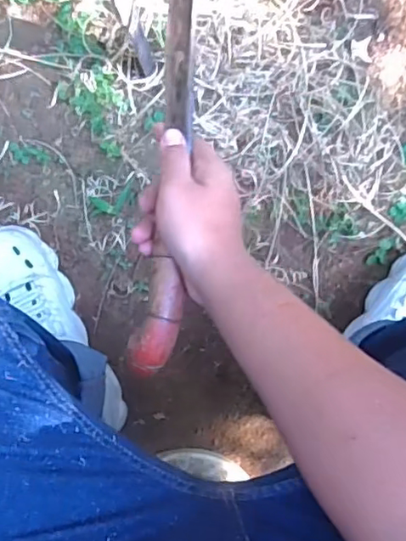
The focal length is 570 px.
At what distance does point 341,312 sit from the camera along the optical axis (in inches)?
28.87

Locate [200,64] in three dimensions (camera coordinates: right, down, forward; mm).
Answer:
(-5, -230, 682)

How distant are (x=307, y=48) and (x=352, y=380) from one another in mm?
460

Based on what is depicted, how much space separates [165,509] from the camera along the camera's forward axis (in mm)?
371

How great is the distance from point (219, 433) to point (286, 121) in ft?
1.251

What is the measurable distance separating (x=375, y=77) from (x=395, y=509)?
538mm

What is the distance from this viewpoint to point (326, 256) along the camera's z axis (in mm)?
715

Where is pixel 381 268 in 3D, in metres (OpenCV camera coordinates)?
(0.214, 0.001, 0.721)

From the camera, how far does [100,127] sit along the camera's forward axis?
2.232ft

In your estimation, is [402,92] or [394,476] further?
[402,92]

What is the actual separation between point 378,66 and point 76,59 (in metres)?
0.345

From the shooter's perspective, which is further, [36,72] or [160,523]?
[36,72]

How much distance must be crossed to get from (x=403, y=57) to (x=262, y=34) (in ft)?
0.554

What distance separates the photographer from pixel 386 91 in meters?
0.703

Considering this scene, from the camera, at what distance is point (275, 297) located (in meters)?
0.378

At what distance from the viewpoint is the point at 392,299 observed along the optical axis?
66.7cm

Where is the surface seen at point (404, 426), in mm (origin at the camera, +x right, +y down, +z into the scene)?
(103, 82, 299)

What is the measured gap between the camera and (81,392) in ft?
1.878

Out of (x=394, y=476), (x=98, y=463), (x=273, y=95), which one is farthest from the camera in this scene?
(x=273, y=95)

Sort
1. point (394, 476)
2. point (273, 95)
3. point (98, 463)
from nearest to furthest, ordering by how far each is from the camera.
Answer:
1. point (394, 476)
2. point (98, 463)
3. point (273, 95)

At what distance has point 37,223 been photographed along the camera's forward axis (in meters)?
0.688

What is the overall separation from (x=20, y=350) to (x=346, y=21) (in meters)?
0.557

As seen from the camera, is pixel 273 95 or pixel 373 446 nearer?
pixel 373 446
